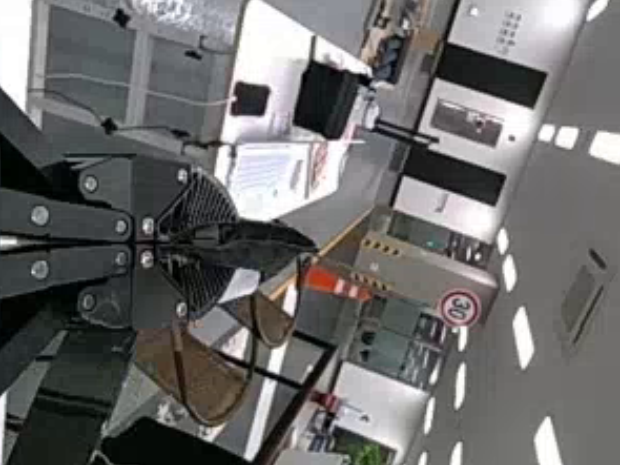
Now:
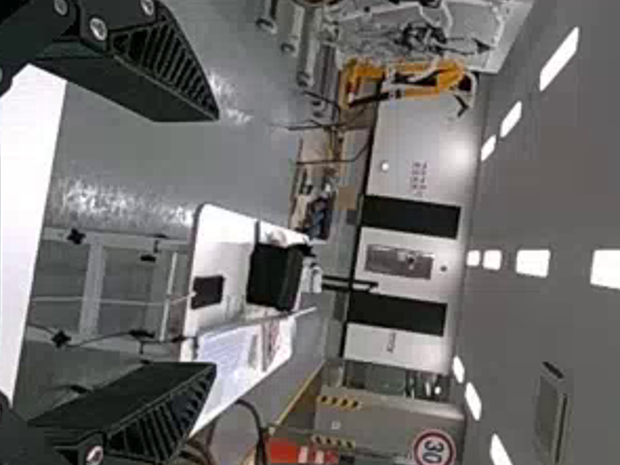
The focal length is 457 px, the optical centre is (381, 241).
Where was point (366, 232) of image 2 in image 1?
[439, 84]
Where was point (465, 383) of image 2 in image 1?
[505, 255]
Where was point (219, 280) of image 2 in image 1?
[265, 92]
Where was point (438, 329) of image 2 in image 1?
[491, 198]
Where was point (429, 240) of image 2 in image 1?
[504, 105]
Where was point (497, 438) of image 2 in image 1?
[523, 310]
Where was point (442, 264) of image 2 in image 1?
[511, 133]
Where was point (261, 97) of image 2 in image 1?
out of view
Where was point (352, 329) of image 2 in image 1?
[405, 182]
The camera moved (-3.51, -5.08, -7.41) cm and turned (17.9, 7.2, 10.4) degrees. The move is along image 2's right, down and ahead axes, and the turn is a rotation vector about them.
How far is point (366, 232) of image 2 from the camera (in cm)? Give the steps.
In image 1: (439, 84)
Lens distortion: small
Without the rotation = (439, 84) rotated by (-17.9, -7.2, -10.4) degrees = (365, 230)
Disparity in y = 230 - 232 = -2 px, too small to triangulate
Estimated depth ≈ 928.9 cm
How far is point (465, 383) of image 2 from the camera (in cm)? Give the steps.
In image 1: (505, 255)
Lens distortion: small
Without the rotation = (505, 255) rotated by (-17.9, -7.2, -10.4) degrees = (464, 382)
Disparity in x = 464 - 465 = -1 px, too small to triangulate
Estimated depth ≈ 785.2 cm
